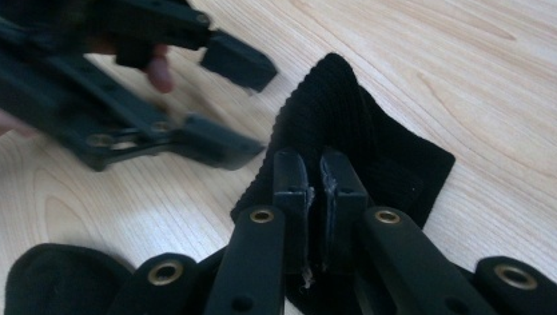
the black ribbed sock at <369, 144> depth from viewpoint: 11.7 cm
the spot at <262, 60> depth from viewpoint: 16.6 cm
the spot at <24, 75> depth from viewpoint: 9.5 cm
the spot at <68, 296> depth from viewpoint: 14.8 cm
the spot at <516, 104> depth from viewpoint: 16.1 cm
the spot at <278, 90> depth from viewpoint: 19.3 cm
